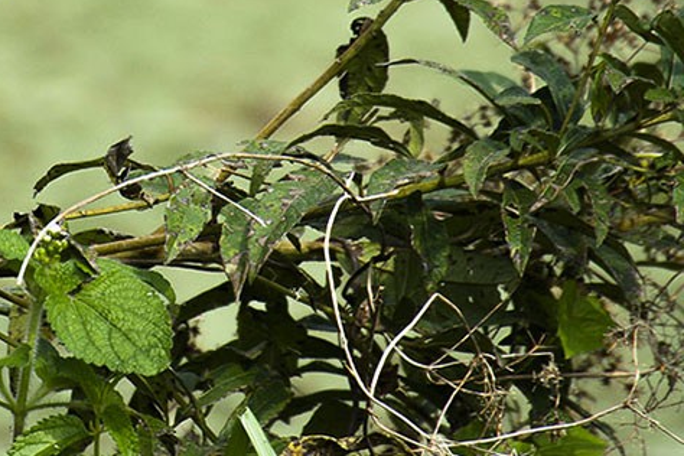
Operator: Do you know how wide the serrated leaf at 114,322 is? Round it. Say it as you would aloud.
Robot: two inches
Operator: How far from the camera would you say the serrated leaf at 114,322 is? Round it. Say it as you would aloud.
Robot: thirty-eight inches
Operator: What's the camera depth reading for the green leaf at 270,225? Round it. Say it as you would aloud.
Robot: thirty-nine inches
